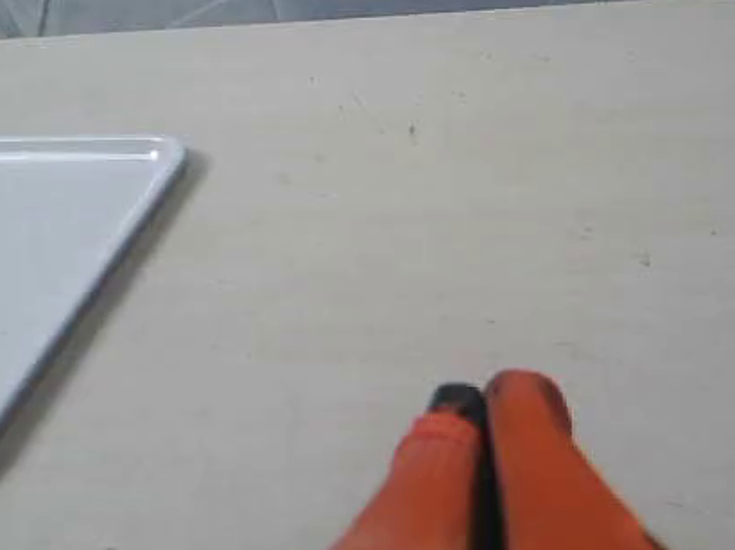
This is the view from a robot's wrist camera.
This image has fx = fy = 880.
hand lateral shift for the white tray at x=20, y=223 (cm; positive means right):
-24.3
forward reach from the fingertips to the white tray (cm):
34.8
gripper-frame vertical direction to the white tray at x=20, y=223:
down
